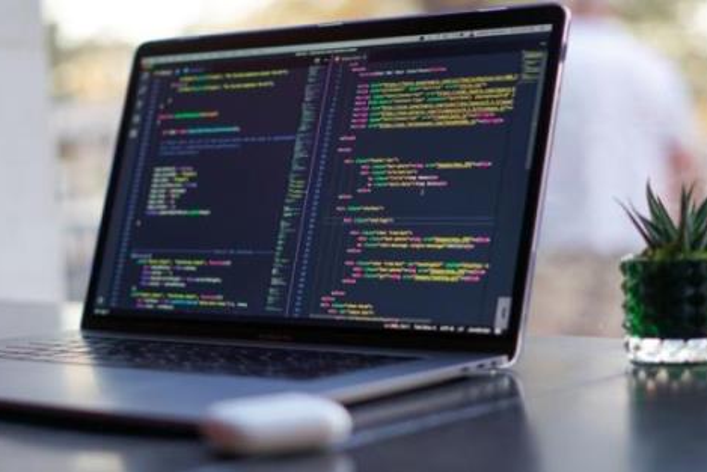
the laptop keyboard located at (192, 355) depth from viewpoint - 137 cm
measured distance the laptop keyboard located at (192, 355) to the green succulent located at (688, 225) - 32 cm
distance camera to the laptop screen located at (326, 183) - 144 cm
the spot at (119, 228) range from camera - 156 cm
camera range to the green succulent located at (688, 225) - 134 cm
